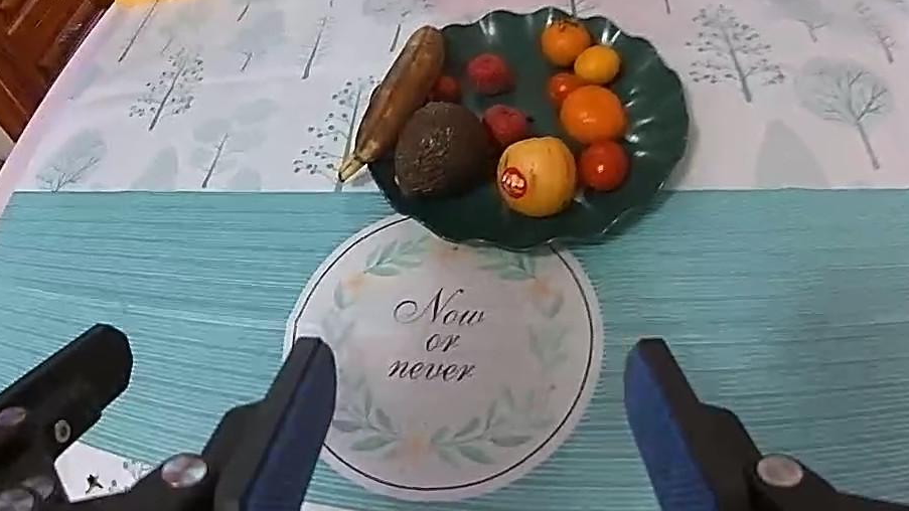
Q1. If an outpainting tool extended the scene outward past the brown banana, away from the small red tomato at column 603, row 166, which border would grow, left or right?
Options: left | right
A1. left

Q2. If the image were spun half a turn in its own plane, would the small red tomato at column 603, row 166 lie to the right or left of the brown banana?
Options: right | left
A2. left

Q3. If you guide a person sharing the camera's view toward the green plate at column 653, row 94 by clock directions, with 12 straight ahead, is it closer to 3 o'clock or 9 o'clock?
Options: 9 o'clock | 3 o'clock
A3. 3 o'clock

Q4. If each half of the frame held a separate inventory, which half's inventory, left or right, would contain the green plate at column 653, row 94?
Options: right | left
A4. right

